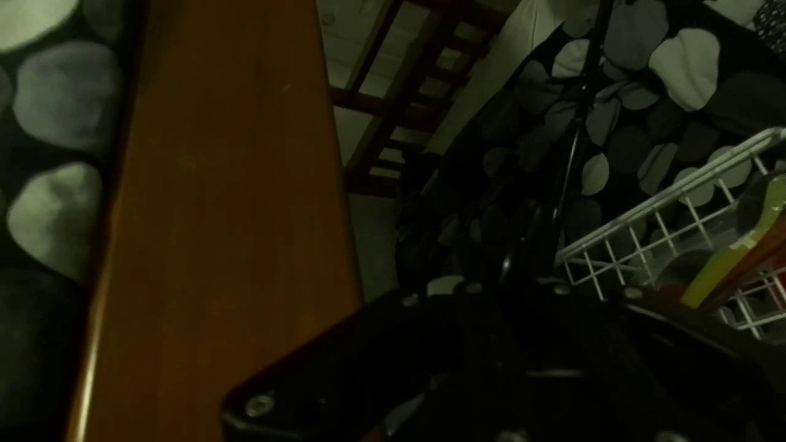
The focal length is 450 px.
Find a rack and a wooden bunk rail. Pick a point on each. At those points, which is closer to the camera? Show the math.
Rack: pixel (670, 194), depth: about 36.7 cm
Wooden bunk rail: pixel (234, 215), depth: about 17.3 cm
Comparison: 17.3 < 36.7
Closer: wooden bunk rail
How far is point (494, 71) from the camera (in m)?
1.122
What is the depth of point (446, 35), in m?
1.155
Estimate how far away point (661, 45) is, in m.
0.647
